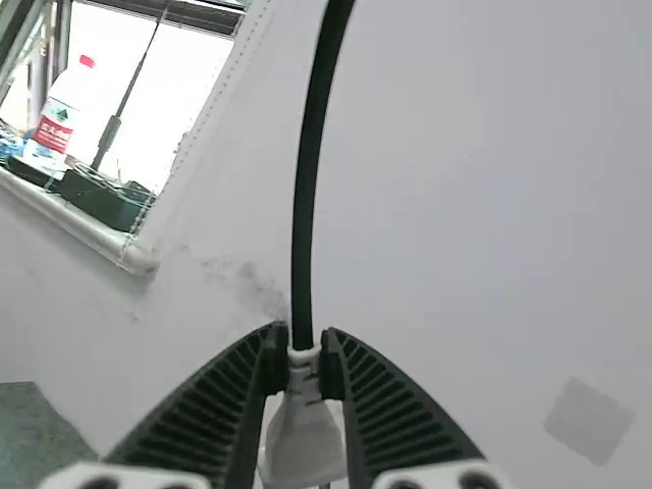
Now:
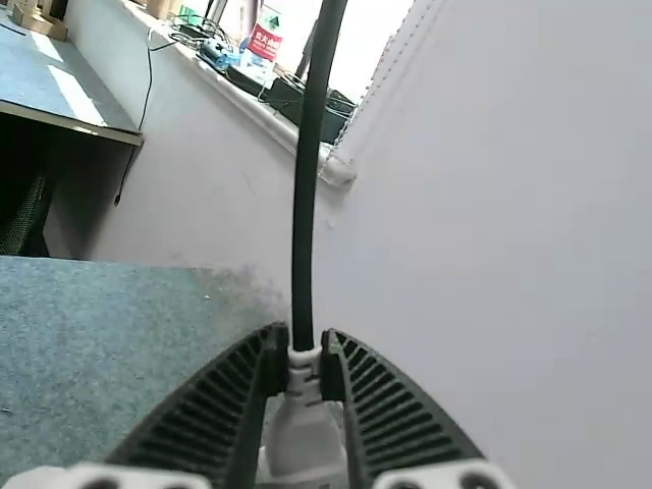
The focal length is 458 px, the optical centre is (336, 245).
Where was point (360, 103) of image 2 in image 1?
[156, 192]
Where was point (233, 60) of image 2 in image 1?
[15, 150]
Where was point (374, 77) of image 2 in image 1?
[170, 168]
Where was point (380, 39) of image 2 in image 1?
[178, 134]
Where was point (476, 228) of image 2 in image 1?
[277, 301]
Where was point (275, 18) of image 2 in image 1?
[63, 111]
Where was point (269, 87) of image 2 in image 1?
[59, 178]
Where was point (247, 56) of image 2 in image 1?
[31, 147]
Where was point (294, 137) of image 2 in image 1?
[90, 227]
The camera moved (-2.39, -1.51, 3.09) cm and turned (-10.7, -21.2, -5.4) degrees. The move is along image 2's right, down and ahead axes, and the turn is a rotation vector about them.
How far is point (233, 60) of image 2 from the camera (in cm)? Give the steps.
Same point in image 1: (15, 150)
Lens distortion: small
Without the rotation = (15, 150) rotated by (10.7, 21.2, 5.4) degrees = (225, 59)
Disparity in x = 225 - 233 = -8 px, too small to triangulate
Depth by eye ~ 93.9 cm
